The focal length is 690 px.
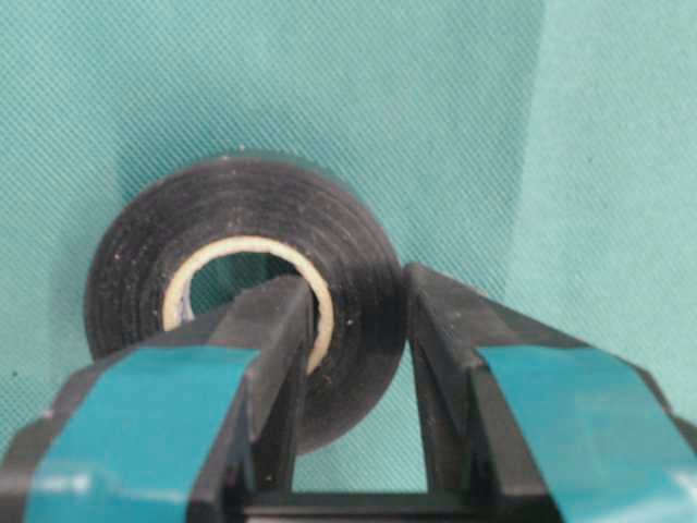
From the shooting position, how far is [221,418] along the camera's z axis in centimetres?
7.8

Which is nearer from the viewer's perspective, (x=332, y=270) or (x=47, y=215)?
(x=332, y=270)

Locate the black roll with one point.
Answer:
(245, 279)

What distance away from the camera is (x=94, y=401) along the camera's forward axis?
81 millimetres

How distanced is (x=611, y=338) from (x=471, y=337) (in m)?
0.088

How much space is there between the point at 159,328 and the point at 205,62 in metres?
0.061

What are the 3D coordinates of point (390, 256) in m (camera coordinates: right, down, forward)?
(0.011, 0.000, 0.137)

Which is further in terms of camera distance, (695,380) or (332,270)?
(695,380)

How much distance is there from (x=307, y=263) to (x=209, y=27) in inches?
2.38

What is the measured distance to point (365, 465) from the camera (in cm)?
18.1

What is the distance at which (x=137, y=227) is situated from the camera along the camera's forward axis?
0.131m

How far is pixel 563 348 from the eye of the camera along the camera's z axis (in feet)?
0.338

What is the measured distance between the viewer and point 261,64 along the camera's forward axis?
0.157 meters

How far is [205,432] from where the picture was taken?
2.99 inches

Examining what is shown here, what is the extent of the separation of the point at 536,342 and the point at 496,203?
69mm

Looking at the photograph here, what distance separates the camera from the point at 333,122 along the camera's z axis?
0.161m

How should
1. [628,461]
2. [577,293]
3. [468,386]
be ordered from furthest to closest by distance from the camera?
[577,293], [468,386], [628,461]

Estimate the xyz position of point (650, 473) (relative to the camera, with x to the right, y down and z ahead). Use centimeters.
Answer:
(3.1, 2.1, 6.7)
